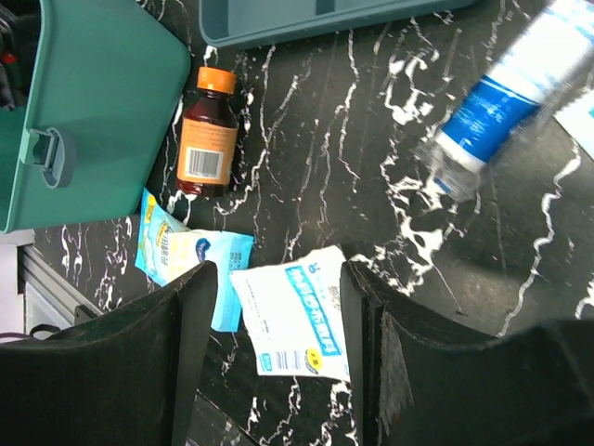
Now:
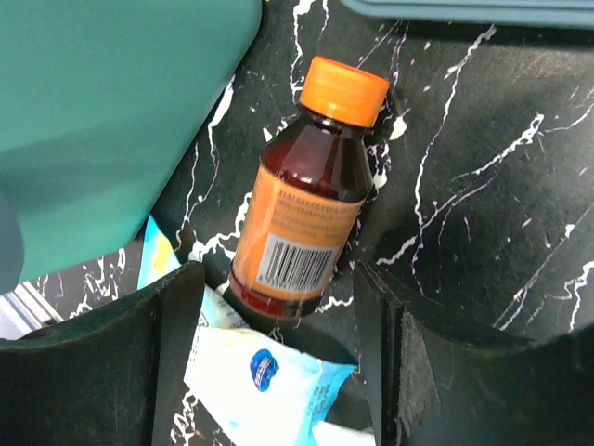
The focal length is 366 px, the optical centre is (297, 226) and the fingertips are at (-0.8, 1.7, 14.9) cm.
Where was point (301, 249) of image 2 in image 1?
[202, 152]
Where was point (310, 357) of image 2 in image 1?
[226, 232]
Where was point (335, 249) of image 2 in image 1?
[221, 153]
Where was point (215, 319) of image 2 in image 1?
[177, 228]
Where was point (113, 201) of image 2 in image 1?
[122, 168]
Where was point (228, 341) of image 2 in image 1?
[184, 241]
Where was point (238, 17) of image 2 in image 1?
[177, 63]
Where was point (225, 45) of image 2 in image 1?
[172, 77]
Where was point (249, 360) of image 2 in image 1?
[194, 246]
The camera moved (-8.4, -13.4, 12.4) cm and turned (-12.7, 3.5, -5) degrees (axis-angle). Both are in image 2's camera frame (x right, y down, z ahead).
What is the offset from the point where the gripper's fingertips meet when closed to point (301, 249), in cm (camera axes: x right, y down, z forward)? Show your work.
Same point in image 1: (202, 152)
Lens distortion: small
With the camera's turn undone = (202, 152) rotated by (12.7, -3.5, 5) degrees = (181, 50)
Parallax in y = 50 - 249 = -199 px
Pixels from centre = 50 - 226 = -176 px
Depth = (focal length * move down - pixels from centre * move ahead) / parallax = (366 * (-13.4) - (-176) * 12.4) / (-199) = (-4904.4 - (-2182.4)) / (-199) = -2722 / (-199) = 13.7 cm
Right of the camera = (x - centre x) * depth / focal length = (301 - 297) * 13.7 / 366 = 0.1 cm
Down from the camera = (y - centre y) * depth / focal length = (249 - 226) * 13.7 / 366 = 0.9 cm
From the fingertips = (right, down, depth) - fingertips = (0.1, 0.9, 13.7) - (-0.8, 1.7, 14.9) = (0.9, -0.8, -1.2) cm
Would the fingertips close on that exact spot? maybe
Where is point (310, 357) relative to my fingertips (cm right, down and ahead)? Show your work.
Same point in image 1: (226, 232)
Lens distortion: small
With the camera's turn undone = (226, 232) rotated by (12.7, -3.5, 5) degrees = (204, 142)
Parallax in y = 142 - 357 = -215 px
Pixels from centre = 142 - 226 = -84 px
Depth = (focal length * move down - pixels from centre * move ahead) / parallax = (366 * (-13.4) - (-84) * 12.4) / (-215) = (-4904.4 - (-1041.6)) / (-215) = -3862.8 / (-215) = 18.0 cm
Right of the camera = (x - centre x) * depth / focal length = (310 - 297) * 18.0 / 366 = 0.6 cm
Down from the camera = (y - centre y) * depth / focal length = (357 - 226) * 18.0 / 366 = 6.4 cm
From the fingertips = (right, down, depth) - fingertips = (0.6, 6.4, 18.0) - (-0.8, 1.7, 14.9) = (1.4, 4.7, 3.1) cm
Would the fingertips close on that exact spot? no
